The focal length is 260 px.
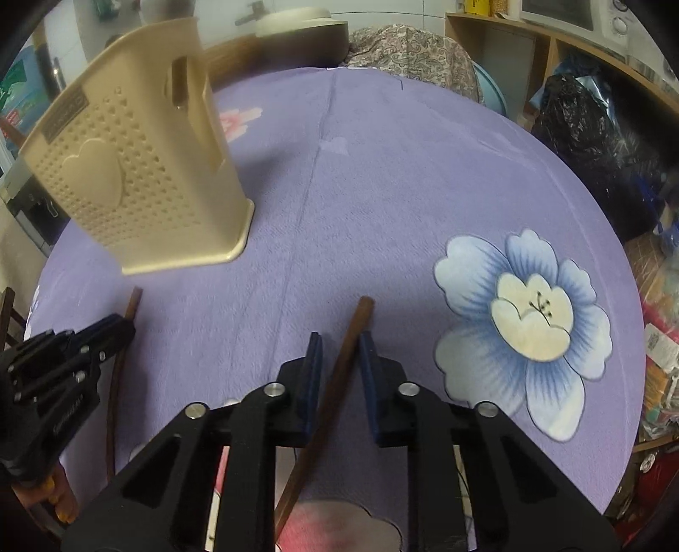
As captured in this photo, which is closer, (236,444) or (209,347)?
(236,444)

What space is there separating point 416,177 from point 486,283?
0.102 m

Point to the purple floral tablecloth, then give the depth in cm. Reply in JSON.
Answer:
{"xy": [403, 191], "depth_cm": 18.4}

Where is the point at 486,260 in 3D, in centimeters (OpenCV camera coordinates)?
(9.1, -0.8, 14.5)

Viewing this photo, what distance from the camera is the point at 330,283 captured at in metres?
0.148

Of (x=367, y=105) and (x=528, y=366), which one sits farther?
(x=367, y=105)

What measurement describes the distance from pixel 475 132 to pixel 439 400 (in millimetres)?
279

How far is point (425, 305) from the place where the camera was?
0.443ft

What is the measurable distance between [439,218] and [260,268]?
0.123 meters

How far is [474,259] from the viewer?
0.481 feet

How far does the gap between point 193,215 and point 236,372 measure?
0.302 ft

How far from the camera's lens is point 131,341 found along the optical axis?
136 mm

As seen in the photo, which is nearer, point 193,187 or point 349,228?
point 193,187

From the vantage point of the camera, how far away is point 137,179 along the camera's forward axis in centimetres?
10.1

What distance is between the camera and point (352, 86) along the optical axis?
325 mm

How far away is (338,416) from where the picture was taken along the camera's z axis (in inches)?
4.29

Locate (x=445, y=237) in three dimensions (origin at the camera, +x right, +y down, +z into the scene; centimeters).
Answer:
(6.8, -2.3, 15.7)

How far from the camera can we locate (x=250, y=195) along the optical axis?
201mm
